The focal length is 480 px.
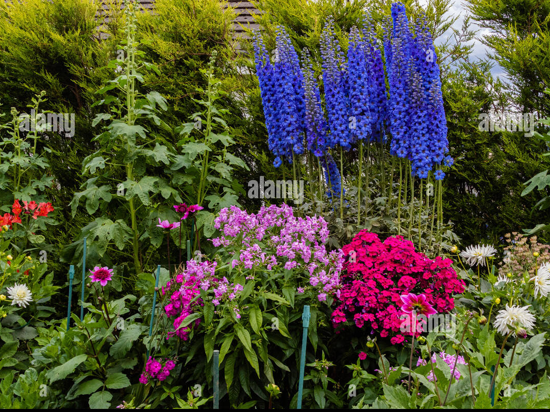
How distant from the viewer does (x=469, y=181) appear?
3.87m

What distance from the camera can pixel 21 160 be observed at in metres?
3.74

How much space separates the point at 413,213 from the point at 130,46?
2.27 meters

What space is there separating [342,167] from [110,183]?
1610 mm

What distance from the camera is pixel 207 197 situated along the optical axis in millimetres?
3328

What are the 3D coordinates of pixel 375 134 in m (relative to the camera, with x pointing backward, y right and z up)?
(-3.28, 0.68, 0.49)

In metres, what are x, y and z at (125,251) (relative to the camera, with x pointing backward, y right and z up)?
(-4.10, -1.28, -0.39)

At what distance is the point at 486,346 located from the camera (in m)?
1.63

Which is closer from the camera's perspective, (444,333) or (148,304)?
(444,333)

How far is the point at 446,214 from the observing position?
3.92m

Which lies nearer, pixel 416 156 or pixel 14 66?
pixel 416 156

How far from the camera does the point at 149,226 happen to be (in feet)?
10.5

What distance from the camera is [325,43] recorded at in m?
3.20

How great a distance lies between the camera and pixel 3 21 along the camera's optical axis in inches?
192

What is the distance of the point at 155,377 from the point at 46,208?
179cm

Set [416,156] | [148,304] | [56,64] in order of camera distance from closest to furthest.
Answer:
1. [148,304]
2. [416,156]
3. [56,64]

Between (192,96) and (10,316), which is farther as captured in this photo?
(192,96)

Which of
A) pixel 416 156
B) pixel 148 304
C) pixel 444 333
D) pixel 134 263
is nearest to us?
pixel 444 333

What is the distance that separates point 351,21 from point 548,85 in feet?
5.39

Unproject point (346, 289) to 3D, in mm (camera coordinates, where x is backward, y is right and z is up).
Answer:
(-2249, 334, -393)

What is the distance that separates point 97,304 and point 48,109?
8.81ft

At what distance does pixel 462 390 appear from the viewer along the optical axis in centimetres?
156

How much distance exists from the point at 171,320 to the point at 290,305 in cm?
58
